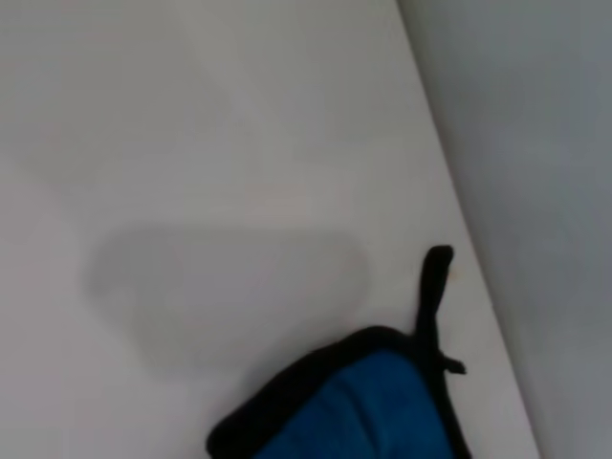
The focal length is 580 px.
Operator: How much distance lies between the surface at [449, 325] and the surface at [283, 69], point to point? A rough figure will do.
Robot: Looks like 125 mm.
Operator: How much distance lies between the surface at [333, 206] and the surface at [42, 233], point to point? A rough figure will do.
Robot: Looks like 100 mm.
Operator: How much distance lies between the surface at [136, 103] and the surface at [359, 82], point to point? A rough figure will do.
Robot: Looks like 93 mm.
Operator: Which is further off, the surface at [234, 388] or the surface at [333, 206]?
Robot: It's the surface at [333, 206].
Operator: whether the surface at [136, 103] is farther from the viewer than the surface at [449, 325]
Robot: No.
